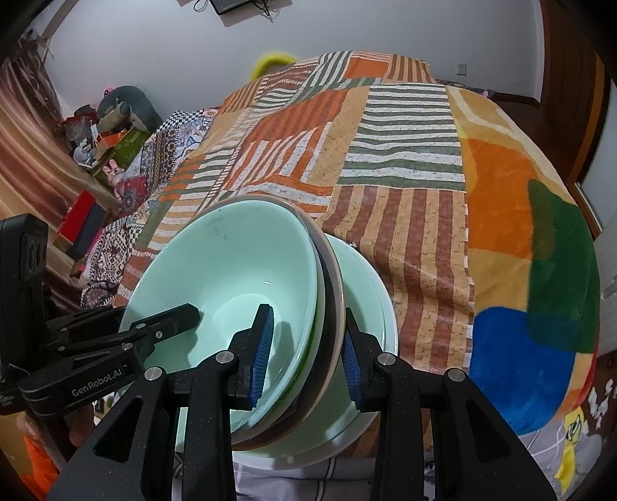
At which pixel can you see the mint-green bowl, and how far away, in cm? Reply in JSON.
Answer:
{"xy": [231, 277], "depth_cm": 16.6}

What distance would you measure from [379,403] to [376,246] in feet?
0.42

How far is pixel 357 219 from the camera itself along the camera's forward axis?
0.669 feet

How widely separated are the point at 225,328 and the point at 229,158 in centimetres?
31.9

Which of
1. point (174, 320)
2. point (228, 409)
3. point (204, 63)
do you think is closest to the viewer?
point (228, 409)

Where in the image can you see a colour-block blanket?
(520, 250)

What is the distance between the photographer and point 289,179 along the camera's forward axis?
0.820ft

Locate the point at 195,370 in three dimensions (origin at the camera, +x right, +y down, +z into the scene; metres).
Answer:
(-0.036, 0.039, 0.069)

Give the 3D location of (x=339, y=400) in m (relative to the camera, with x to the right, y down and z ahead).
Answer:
(0.022, 0.086, 0.122)

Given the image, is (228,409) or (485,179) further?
(485,179)

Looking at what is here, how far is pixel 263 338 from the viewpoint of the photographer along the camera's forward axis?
9.2 cm

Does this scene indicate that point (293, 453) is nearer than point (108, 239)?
Yes

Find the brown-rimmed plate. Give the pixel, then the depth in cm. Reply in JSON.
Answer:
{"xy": [333, 285], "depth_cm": 10.4}

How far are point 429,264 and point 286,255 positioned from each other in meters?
0.10

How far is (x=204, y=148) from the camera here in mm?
454

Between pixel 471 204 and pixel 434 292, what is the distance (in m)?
0.09

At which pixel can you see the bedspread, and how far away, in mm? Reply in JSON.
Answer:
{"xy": [385, 162], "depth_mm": 225}

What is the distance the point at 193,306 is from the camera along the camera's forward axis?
0.523 feet

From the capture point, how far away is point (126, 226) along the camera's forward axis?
2.067ft

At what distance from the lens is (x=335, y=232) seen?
0.645 feet

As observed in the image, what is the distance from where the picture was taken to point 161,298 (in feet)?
0.51
